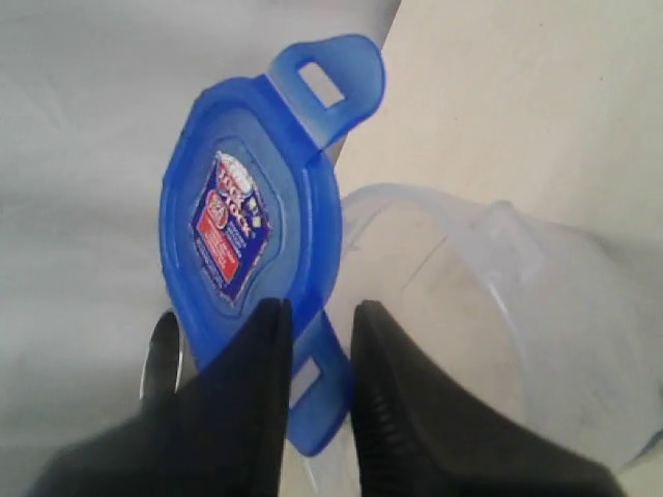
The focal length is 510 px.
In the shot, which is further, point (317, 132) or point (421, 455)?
point (317, 132)

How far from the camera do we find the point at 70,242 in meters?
0.44

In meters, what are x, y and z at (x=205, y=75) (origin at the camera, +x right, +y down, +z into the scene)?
(-0.104, -0.125, 0.427)

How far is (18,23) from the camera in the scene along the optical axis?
363 millimetres

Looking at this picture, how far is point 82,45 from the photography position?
384 mm

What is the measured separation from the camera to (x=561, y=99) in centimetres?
29.0

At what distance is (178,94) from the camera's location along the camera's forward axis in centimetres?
42.5

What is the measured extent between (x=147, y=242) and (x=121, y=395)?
0.17 meters

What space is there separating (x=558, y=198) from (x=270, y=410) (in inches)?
9.69

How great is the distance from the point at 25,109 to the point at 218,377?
0.39m

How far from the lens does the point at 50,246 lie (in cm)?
43.4

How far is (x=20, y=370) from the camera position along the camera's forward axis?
462 mm

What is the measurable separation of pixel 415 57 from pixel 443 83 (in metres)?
0.05

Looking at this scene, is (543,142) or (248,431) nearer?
(248,431)

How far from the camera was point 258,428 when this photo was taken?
0.211 feet

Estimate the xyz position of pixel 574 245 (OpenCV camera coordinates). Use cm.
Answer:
(12.3, 1.1, 26.0)

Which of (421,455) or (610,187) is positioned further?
(610,187)

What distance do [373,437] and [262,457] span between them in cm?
2.9

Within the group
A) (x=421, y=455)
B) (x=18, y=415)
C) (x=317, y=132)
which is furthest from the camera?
(x=18, y=415)

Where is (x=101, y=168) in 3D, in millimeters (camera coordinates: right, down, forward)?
(-189, -47, 424)

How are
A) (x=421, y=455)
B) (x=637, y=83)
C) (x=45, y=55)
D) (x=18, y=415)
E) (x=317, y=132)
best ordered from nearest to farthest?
(x=421, y=455)
(x=317, y=132)
(x=637, y=83)
(x=45, y=55)
(x=18, y=415)

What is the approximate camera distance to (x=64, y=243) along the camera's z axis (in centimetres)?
43.7

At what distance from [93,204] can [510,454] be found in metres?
0.44
